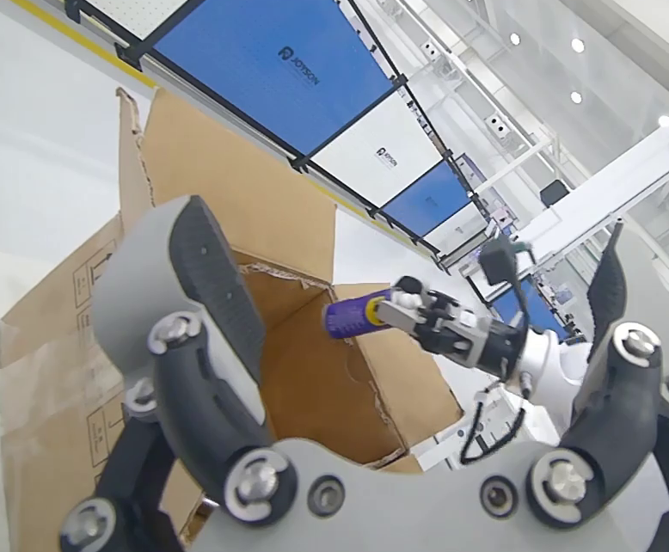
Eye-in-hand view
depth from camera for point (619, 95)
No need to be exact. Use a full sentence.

The distance between the lens and point (619, 95) is 6.1 metres.

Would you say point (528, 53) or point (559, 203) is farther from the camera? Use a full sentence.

Looking at point (528, 53) and point (559, 203), the one further back is point (528, 53).

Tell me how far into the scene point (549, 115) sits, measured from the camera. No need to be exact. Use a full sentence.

The z-distance from the camera to point (549, 115) is 7.5 metres.

